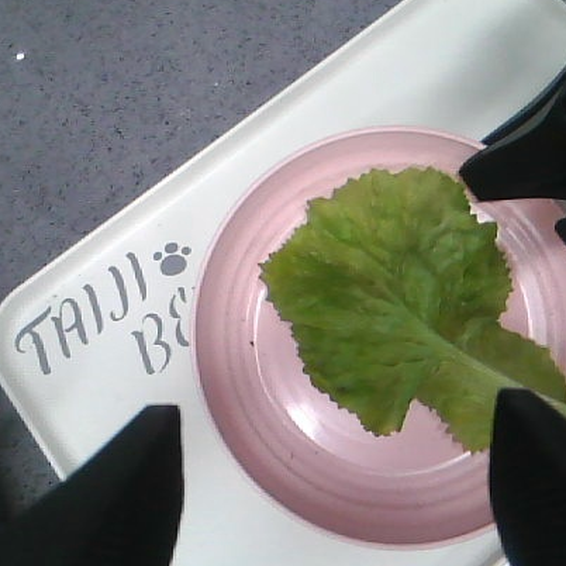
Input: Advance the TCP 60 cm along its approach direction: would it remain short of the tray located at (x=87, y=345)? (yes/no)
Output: no
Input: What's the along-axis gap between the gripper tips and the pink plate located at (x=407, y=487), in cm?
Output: 17.6 cm
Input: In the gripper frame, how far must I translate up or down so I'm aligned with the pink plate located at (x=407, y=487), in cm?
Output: 15.4 cm down
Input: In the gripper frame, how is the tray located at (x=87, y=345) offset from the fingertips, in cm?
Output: 13.0 cm to the left; 10.8 cm down; 24.0 cm forward
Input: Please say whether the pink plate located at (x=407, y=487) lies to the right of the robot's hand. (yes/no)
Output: yes
